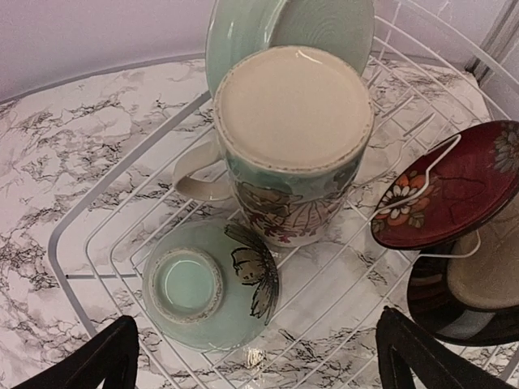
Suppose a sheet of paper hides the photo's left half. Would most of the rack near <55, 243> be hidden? Yes.
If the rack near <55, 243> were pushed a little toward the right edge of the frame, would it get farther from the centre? No.
